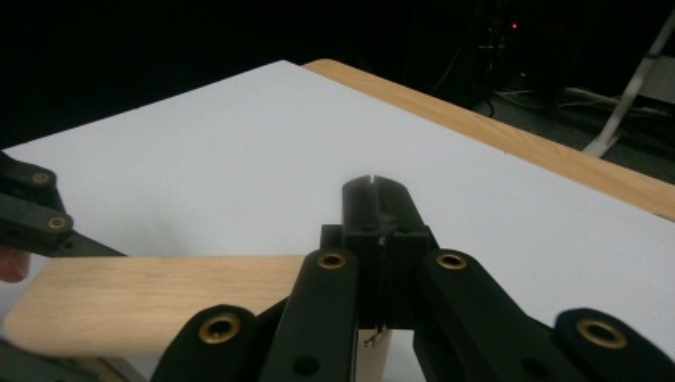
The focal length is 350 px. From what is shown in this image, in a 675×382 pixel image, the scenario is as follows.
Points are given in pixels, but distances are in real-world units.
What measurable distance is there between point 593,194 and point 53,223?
1.296 ft

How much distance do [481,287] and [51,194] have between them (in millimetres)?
164

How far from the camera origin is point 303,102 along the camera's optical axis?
47.0 centimetres

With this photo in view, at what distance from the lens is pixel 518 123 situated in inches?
61.27

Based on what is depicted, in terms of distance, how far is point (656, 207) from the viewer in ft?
1.076

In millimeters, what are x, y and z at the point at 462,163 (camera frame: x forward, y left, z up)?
(359, -131, 30)

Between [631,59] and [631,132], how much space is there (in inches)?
13.77

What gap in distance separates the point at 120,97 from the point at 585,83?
6.461ft

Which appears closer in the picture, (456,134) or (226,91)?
(456,134)

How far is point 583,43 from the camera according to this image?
146.6cm

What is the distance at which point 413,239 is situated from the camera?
0.077 metres

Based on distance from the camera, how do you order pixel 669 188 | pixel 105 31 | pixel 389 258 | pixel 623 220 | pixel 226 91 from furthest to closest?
pixel 105 31 → pixel 226 91 → pixel 669 188 → pixel 623 220 → pixel 389 258

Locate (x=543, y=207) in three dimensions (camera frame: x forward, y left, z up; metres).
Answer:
(0.306, -0.185, -0.014)

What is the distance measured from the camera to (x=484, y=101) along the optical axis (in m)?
1.684

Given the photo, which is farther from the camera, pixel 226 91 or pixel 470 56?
pixel 470 56

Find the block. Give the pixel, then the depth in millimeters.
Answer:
[159, 303], 108 millimeters

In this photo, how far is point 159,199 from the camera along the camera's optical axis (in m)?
0.326

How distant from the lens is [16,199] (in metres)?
0.129
